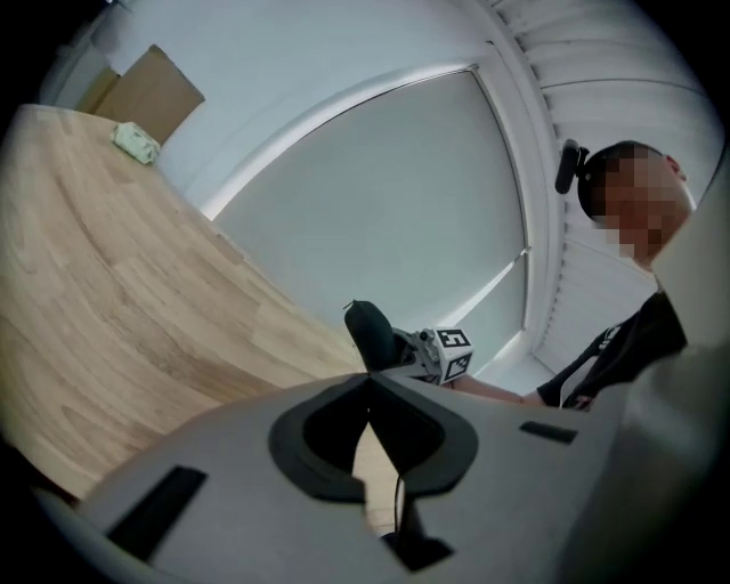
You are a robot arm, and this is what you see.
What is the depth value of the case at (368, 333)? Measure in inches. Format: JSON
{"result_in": 9.6}
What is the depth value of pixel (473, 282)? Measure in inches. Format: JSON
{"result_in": 53.6}
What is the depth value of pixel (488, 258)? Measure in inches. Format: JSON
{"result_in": 50.9}
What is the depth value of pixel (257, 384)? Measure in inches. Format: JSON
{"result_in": 10.3}
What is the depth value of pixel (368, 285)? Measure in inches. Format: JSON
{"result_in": 40.2}
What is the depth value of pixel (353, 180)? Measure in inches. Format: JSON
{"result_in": 28.5}
